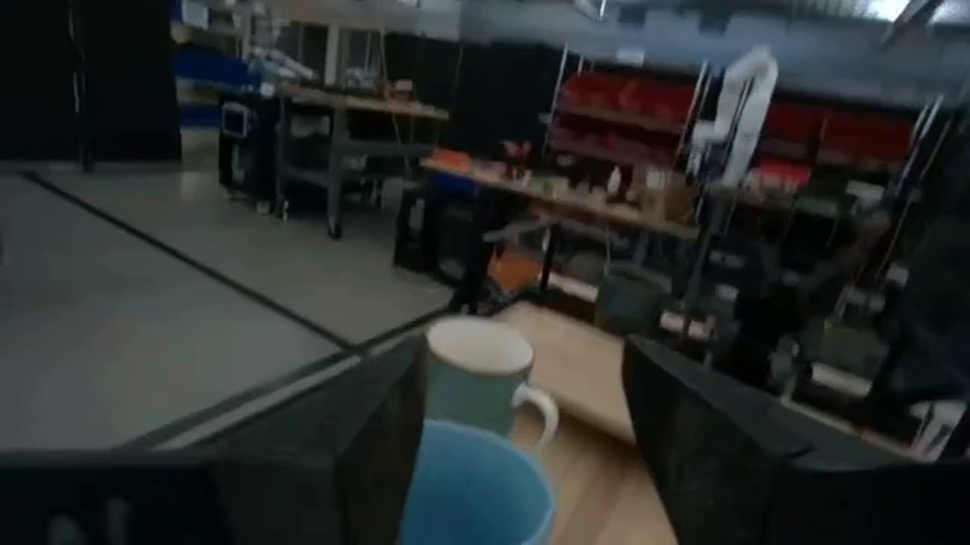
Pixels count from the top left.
[request] Trimming the image from the bottom edge upward, which of the teal mug at pixel column 479, row 355 or the light blue mug at pixel column 479, row 494 stays visible longer?
[reply] the teal mug
[request] Which of the light blue mug at pixel column 479, row 494 or the teal mug at pixel column 479, row 355 could the wrist camera touch with a shorter straight move?
[reply] the light blue mug
[request] Assuming they are the same real size, which would fill less of this camera's frame, the light blue mug at pixel column 479, row 494 or the teal mug at pixel column 479, row 355?
[reply] the teal mug
